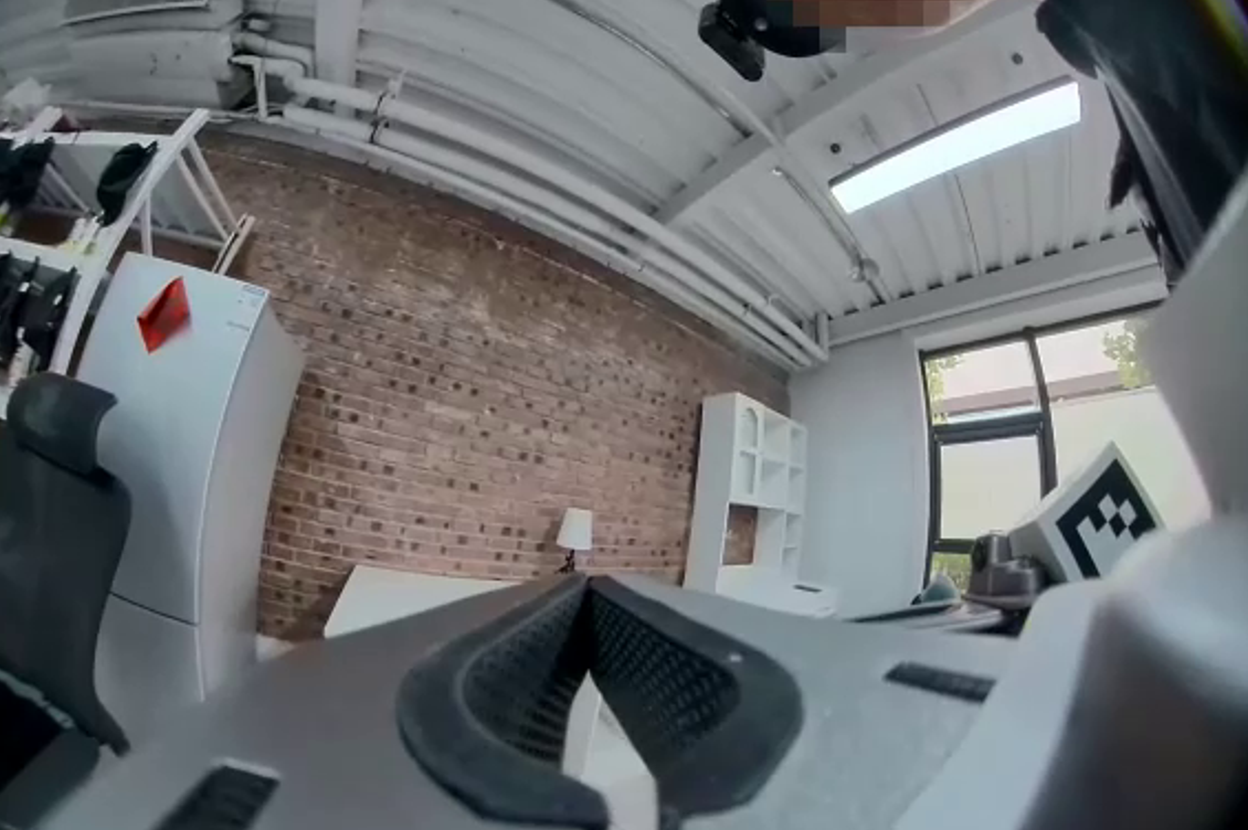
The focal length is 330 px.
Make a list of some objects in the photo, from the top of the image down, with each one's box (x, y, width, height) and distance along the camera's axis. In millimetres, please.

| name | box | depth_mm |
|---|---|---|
| white shelf unit | [685, 393, 121, 203] | 1950 |
| white table lamp | [557, 508, 35, 66] | 1462 |

